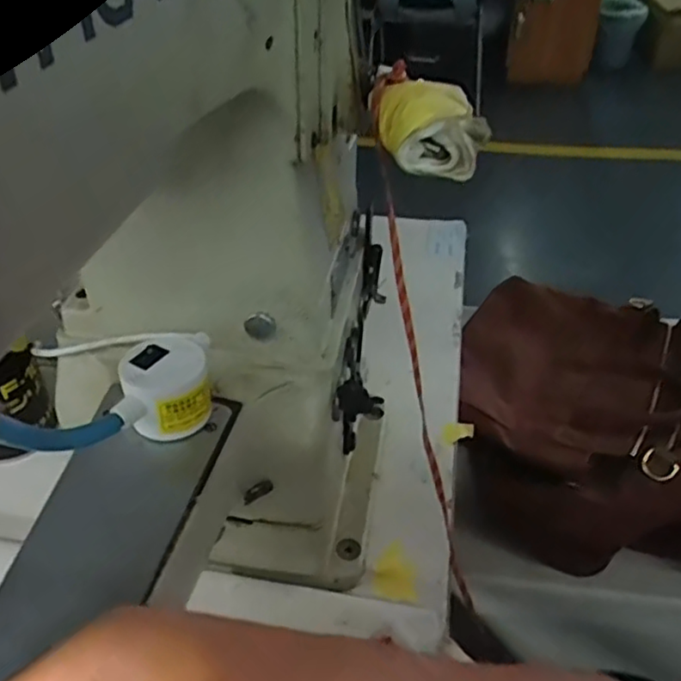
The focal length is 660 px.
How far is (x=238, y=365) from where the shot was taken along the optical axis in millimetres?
328

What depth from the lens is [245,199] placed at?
288 millimetres

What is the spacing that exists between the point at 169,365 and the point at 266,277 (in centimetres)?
6.0

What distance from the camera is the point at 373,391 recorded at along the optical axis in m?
0.549

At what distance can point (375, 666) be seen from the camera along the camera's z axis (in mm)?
159

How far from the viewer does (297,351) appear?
327 mm

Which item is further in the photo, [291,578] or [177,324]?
[291,578]

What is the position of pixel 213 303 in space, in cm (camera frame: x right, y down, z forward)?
(-6.1, -1.8, 32.1)

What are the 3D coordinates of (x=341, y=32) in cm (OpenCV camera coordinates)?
(0.1, -12.7, 27.3)

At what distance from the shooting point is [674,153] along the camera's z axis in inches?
94.62

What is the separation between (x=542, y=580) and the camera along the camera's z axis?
654 mm

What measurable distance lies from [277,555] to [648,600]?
42.6cm

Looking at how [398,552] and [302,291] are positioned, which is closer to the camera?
[302,291]

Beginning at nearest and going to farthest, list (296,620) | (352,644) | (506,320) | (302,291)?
(352,644), (302,291), (296,620), (506,320)

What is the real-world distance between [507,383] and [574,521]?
0.575ft

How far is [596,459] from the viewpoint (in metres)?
0.626

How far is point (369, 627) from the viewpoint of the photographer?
36.3 cm

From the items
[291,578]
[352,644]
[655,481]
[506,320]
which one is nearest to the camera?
[352,644]

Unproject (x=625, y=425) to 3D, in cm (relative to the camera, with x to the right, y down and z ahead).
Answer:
(28.6, 8.5, 66.8)

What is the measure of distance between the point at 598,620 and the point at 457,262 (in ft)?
1.259

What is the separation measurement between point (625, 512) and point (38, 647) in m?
0.521

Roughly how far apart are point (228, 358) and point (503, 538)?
1.475 feet

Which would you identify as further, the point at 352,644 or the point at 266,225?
the point at 266,225
